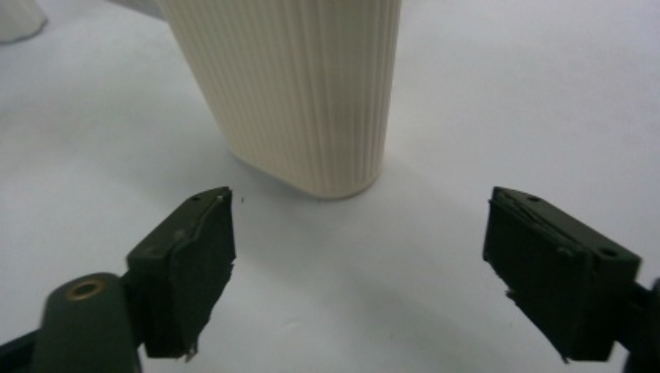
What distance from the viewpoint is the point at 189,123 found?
0.720 feet

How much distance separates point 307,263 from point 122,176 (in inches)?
4.99

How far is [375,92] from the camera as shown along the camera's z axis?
0.136m

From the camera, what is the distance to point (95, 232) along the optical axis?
18.1 cm

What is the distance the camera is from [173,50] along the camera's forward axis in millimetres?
265

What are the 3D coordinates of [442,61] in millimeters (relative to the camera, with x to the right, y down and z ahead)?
(79, -87, 234)

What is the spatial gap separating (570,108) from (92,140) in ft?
0.985

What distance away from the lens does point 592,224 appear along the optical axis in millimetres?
162

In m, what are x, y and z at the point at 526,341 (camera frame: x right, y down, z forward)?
(0.081, 0.064, 0.137)

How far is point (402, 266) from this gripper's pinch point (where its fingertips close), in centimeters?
6.1

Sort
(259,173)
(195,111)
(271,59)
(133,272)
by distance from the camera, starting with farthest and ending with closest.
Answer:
(195,111) > (259,173) > (271,59) > (133,272)

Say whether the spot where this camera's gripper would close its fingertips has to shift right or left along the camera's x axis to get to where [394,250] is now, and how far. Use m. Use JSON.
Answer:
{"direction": "right", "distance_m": 0.022}

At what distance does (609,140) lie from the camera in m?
0.188

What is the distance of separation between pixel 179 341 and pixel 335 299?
93 millimetres

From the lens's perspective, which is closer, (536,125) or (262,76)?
(262,76)

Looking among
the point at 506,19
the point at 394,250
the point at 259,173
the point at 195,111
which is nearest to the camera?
the point at 394,250

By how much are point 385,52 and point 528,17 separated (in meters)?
0.198

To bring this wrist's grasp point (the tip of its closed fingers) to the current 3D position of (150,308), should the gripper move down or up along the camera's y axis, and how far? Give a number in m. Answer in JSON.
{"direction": "down", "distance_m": 0.017}

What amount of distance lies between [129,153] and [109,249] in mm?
65

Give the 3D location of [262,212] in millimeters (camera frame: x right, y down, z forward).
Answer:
(-36, 14, 180)

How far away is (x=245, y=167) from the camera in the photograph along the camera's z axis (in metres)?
0.198

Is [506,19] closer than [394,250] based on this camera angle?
No

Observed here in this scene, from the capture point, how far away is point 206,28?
0.127 m

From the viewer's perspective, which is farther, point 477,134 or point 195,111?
point 195,111

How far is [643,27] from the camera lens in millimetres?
237

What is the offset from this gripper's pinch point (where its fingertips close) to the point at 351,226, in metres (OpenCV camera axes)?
(0.002, 0.014, 0.059)
